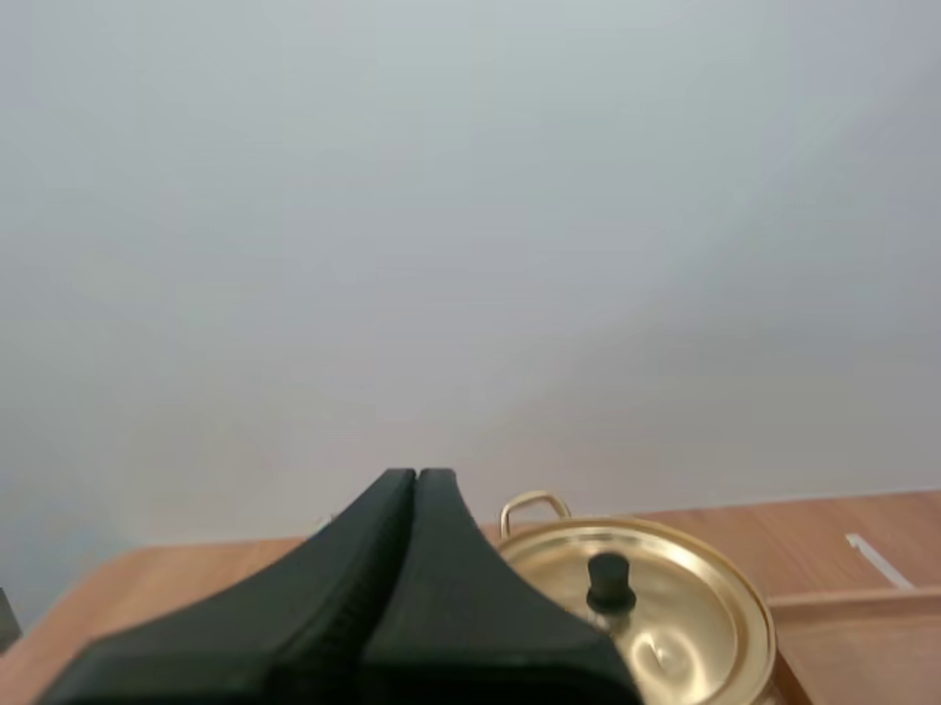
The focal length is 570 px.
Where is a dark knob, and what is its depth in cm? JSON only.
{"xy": [609, 569], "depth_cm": 31.0}
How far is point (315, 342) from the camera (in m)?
0.477
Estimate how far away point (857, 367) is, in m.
0.493
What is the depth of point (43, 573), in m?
0.545
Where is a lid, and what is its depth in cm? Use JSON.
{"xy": [687, 623], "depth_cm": 30.5}
